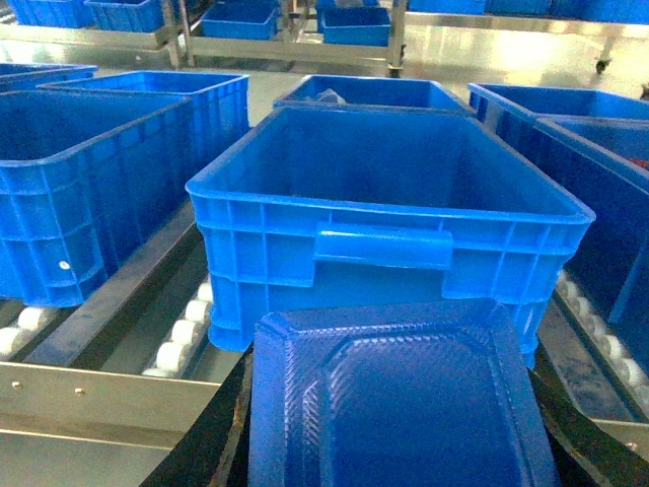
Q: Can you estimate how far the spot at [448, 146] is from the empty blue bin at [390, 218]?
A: approximately 43.7 centimeters
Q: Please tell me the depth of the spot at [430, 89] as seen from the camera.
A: approximately 104.4 centimeters
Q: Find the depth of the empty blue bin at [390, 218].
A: approximately 30.0 centimeters
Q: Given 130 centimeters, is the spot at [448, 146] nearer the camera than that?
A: yes
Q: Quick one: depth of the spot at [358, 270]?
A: approximately 32.8 centimeters
